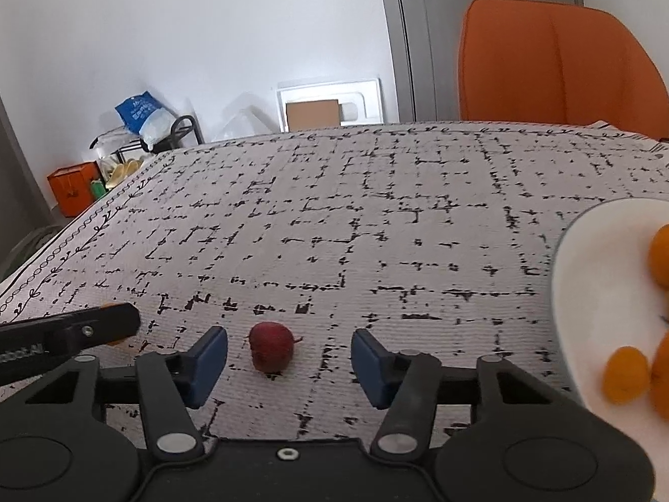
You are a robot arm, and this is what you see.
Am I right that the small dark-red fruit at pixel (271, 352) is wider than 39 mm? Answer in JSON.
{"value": false}

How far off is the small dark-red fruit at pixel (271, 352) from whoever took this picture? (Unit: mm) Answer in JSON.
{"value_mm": 172}

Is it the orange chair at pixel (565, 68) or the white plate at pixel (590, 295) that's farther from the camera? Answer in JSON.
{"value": "orange chair"}

